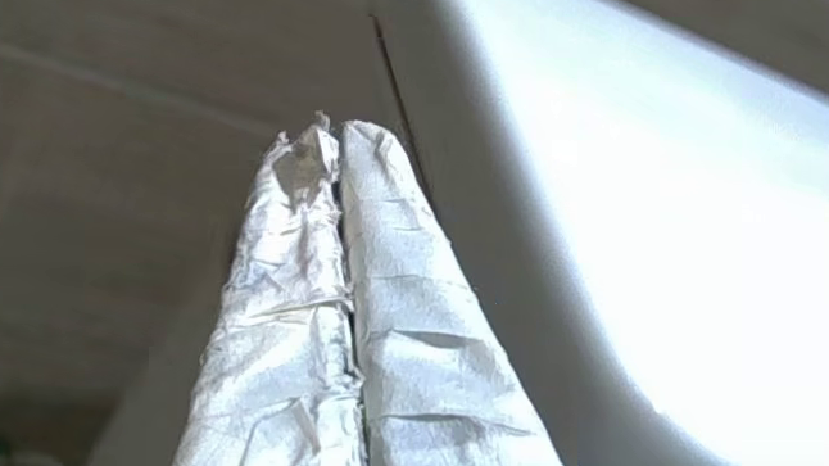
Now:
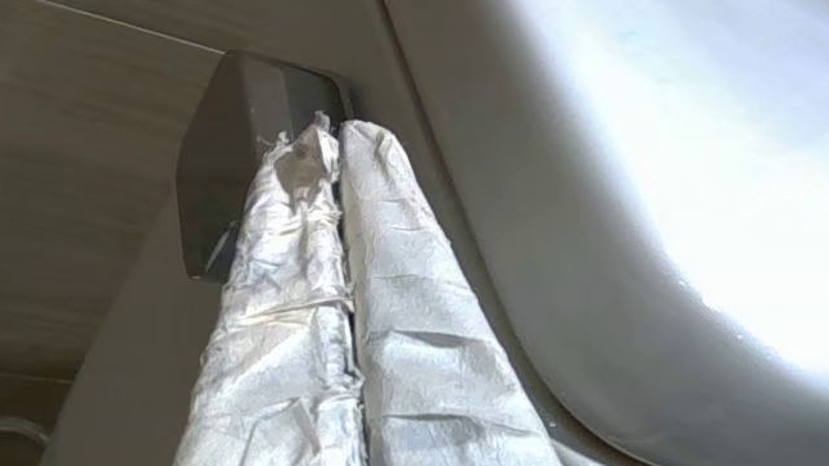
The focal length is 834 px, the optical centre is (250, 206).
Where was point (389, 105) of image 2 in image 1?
hidden
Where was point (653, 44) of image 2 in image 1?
[613, 169]
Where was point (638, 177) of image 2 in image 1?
[586, 290]
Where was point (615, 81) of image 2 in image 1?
[575, 206]
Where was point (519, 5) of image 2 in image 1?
[500, 140]
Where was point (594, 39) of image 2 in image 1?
[562, 168]
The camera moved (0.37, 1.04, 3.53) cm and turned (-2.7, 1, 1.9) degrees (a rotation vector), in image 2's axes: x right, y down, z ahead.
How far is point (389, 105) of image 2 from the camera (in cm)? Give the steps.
Same point in image 1: hidden, so can't triangulate
Estimated depth: about 16.8 cm
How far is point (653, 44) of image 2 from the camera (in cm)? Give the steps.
Same point in image 1: (613, 169)
Lens distortion: small
Without the rotation = (613, 169) rotated by (2.7, -1, -1.9) degrees = (595, 118)
Shift in y = 118 - 44 = 74 px
Pixels from centre = 118 - 206 = -88 px
Depth = (focal length * move down - pixels from centre * move ahead) / shift = (834 * 1.04 - (-88) * 3.53) / 74 = (867.36 - (-310.64)) / 74 = 1178 / 74 = 15.9 cm
